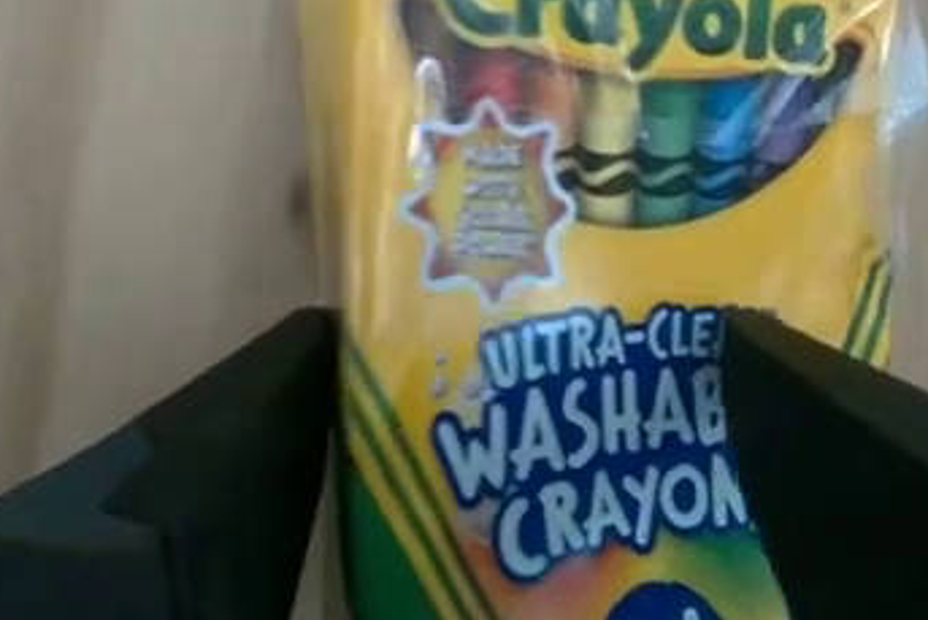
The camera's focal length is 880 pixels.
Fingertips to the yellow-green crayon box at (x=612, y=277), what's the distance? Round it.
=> ~2 cm
